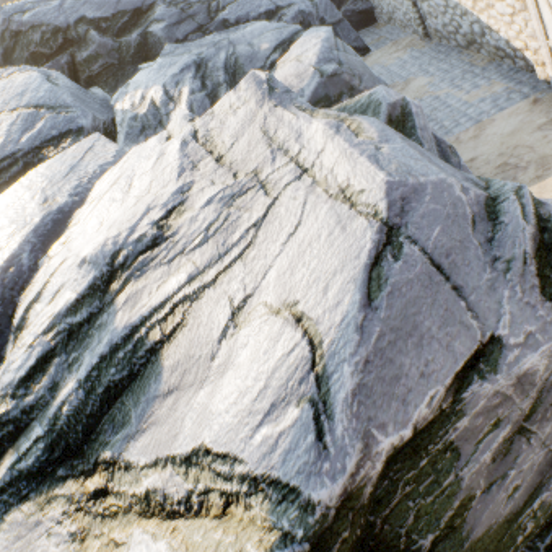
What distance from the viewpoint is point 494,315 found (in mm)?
3171

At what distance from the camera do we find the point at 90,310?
4.60m

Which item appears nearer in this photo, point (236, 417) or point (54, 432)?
point (236, 417)

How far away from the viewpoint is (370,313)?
302 cm

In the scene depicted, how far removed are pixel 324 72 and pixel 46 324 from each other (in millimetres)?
7625

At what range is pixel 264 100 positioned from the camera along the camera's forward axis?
16.5ft

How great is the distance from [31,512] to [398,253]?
330 cm

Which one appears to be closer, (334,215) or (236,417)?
(236,417)

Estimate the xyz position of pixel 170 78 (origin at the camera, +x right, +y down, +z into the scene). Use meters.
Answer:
(-2.61, -4.86, 12.06)

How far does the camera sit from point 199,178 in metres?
4.86

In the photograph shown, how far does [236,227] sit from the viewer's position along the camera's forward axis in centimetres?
420

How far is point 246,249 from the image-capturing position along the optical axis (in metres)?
4.05

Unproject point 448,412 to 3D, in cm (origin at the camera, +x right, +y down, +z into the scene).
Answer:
(93, 71, 308)

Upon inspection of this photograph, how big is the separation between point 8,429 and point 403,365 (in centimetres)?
340

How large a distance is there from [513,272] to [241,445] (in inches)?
74.8

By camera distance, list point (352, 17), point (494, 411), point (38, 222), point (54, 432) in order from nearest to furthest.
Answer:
1. point (494, 411)
2. point (54, 432)
3. point (38, 222)
4. point (352, 17)

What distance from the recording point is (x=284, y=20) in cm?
1557

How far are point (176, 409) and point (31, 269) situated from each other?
3415mm

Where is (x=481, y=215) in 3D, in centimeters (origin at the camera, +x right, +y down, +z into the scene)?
(133, -42, 347)

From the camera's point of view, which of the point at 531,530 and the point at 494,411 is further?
the point at 531,530

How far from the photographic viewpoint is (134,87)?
12.8 meters

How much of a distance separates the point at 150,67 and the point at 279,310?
11789 mm

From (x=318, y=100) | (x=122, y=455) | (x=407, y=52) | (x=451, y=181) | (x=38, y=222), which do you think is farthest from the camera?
(x=407, y=52)
